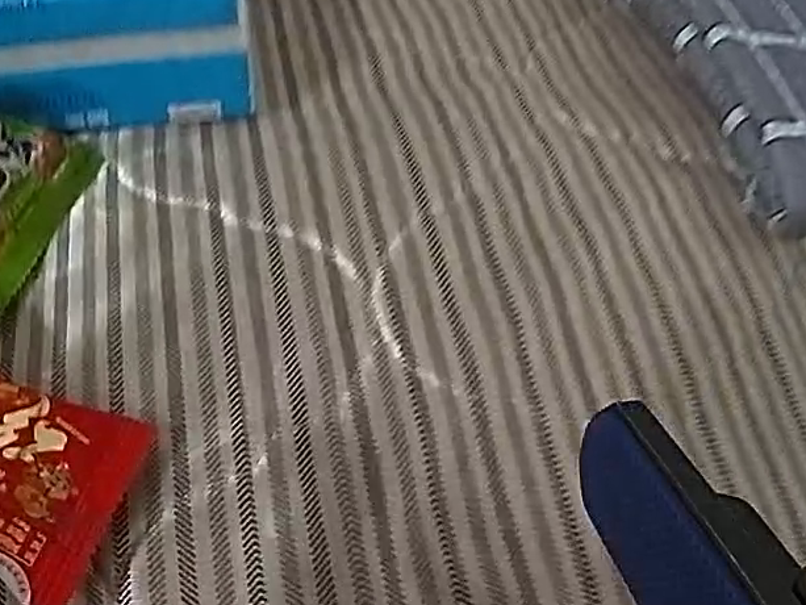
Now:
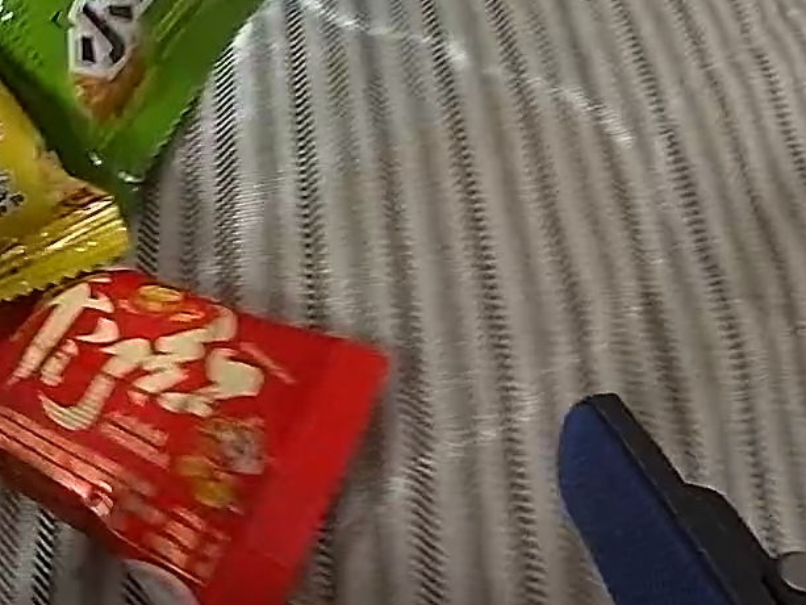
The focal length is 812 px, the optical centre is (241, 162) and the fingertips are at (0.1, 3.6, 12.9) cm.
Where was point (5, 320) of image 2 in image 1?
out of view
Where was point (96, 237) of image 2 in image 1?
out of view
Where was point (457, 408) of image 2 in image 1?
[209, 463]
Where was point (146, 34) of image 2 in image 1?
[3, 213]
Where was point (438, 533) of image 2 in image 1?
[195, 545]
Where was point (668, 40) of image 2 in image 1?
[397, 190]
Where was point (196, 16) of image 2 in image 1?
[40, 197]
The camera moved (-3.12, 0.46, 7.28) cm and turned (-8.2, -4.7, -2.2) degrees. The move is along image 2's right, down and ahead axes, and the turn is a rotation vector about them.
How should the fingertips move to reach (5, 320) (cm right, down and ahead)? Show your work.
Same point in image 1: out of view, so can't triangulate
Depth ~ 13.1 cm
Right of the camera ~ -4.0 cm
Down from the camera ~ 2.7 cm
From the fingertips = (right, down, depth) - fingertips = (-4.0, 2.7, 13.1) - (0.1, 3.6, 12.9) = (-4.1, -0.9, 0.2) cm
If I closed now, would that point be between the fingertips? maybe
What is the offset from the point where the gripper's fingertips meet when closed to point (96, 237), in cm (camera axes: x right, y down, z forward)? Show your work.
Same point in image 1: out of view, so can't triangulate
Depth ~ 13.4 cm
Right of the camera = (x - centre x) * depth / focal length = (96 - 241) * 13.4 / 812 = -2.4 cm
Down from the camera = (y - centre y) * depth / focal length = (237 - 162) * 13.4 / 812 = 1.2 cm
From the fingertips = (right, down, depth) - fingertips = (-2.4, 1.2, 13.4) - (0.1, 3.6, 12.9) = (-2.5, -2.4, 0.5) cm
If I closed now, would that point be between the fingertips? no
